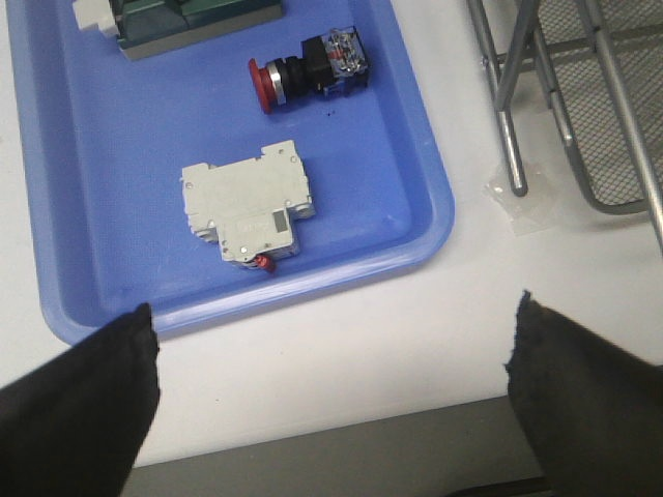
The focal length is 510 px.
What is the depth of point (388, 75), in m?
0.335
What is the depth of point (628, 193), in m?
0.328
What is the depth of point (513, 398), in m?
0.098
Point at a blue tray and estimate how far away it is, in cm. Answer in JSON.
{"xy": [114, 124], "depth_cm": 36.6}
